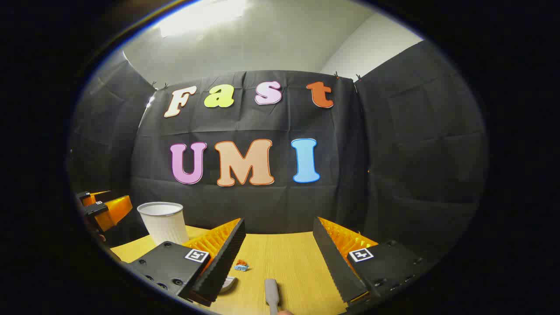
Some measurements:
Input: i need the depth for the worktop at (x=289, y=258)
1) 0.05 metres
2) 0.22 metres
3) 0.47 metres
4) 0.10 metres
Output: 3)
Input: Tell me the distance from the camera to the spot at pixel (x=274, y=256).
1) 0.97 metres
2) 0.49 metres
Output: 2)
Input: What is the direct line distance between the spot at pixel (x=202, y=103) and the worktop at (x=289, y=258)?
1) 2.00 metres
2) 1.09 metres
Output: 2)
Input: What's farther from the viewpoint: the spot at pixel (x=245, y=252) or the spot at pixel (x=220, y=176)?
1) the spot at pixel (x=220, y=176)
2) the spot at pixel (x=245, y=252)
Output: 1)
Input: Compare the depth of the spot at pixel (x=202, y=103) and the spot at pixel (x=391, y=140). Which is farther?
1) the spot at pixel (x=391, y=140)
2) the spot at pixel (x=202, y=103)
Output: 2)
Input: Depth of the spot at pixel (x=283, y=191) from the viewer?
1) 0.19 metres
2) 0.10 metres
3) 0.75 metres
4) 0.38 metres
Output: 3)
